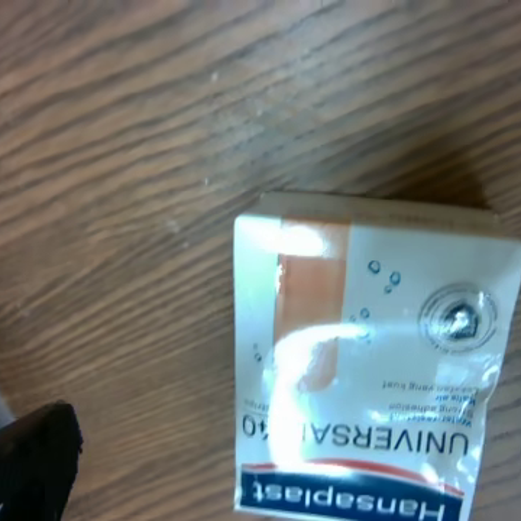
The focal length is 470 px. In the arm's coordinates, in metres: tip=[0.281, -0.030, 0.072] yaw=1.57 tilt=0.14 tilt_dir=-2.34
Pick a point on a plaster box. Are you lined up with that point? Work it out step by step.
Plaster box: pixel (365, 348)
Where the gripper would land: (310, 336)
Error right in the picture ≈ 0.016 m
Error up in the picture ≈ -0.003 m
Picture right, in the arm's axes = (cos(yaw), sin(yaw)) = (cos(1.57), sin(1.57)) = (0.001, 1.000)
Picture up, in the arm's axes = (-sin(yaw), cos(yaw)) = (-1.000, 0.001)
Move = error right * picture right + error up * picture up = 0.016 * (0.001, 1.000) + (-0.003) * (-1.000, 0.001) = (0.003, 0.016) m
Target = tip + move = (0.281, -0.030) + (0.003, 0.016) = (0.284, -0.014) m
Distance to move = sqrt(0.003^2 + 0.016^2) = 0.016 m
Lined up (within 0.02 m)? 0.016 < 0.02, so yes
